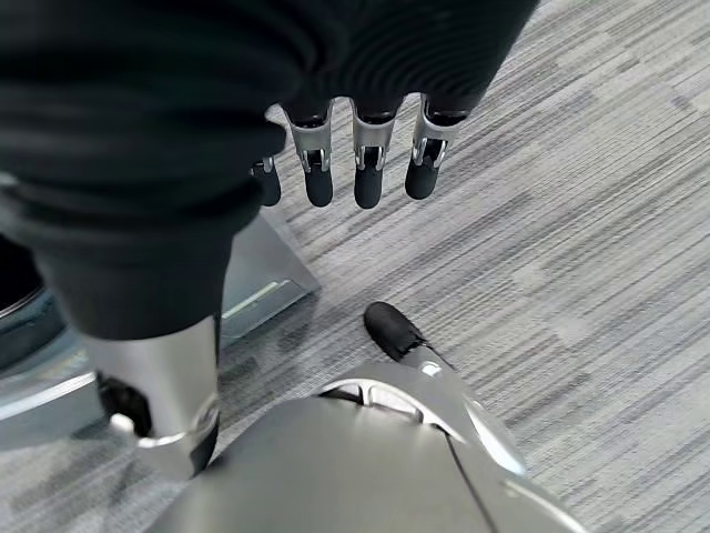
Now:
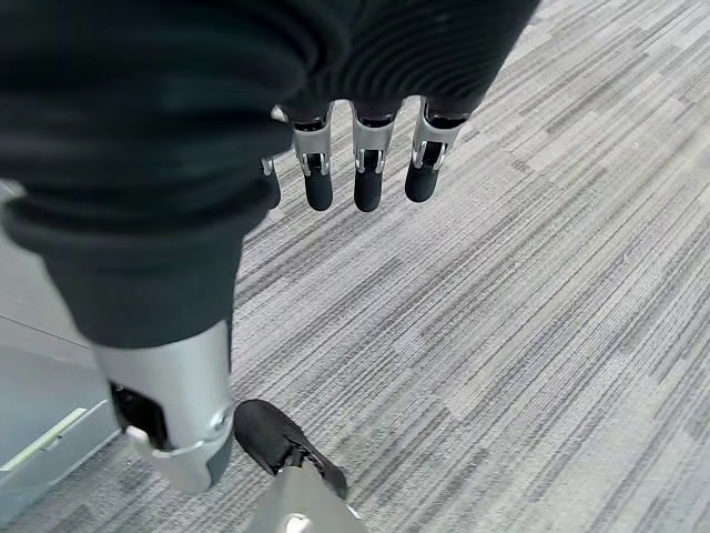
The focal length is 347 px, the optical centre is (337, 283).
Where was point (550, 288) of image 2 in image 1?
[689, 238]
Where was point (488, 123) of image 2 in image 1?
[651, 52]
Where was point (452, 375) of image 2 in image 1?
[567, 308]
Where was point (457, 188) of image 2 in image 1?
[605, 123]
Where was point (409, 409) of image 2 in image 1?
[520, 330]
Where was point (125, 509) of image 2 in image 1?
[282, 364]
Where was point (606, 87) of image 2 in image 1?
out of view
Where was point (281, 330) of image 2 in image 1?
[408, 248]
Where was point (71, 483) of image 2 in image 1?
[243, 342]
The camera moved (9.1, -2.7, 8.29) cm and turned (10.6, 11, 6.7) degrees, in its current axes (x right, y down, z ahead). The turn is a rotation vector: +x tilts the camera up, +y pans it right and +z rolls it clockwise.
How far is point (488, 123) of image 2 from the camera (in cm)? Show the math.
Match in image 1: (651, 52)
Lens distortion: too large to triangulate
Depth: about 72.9 cm
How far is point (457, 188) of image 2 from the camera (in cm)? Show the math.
Match in image 1: (605, 123)
Lens distortion: small
Corrected for the turn = (605, 123) rotated by (-10.6, -11, -6.7) degrees = (486, 187)
Disparity in x = 486 - 457 = 29 px
Pixels from centre = 486 - 337 = 149 px
Depth = (focal length * move right - pixels from centre * move ahead) / disparity = (347 * 9.1 - 149 * 8.29) / 29 = (3157.7 - 1235.21) / 29 = 1922.49 / 29 = 66.3 cm
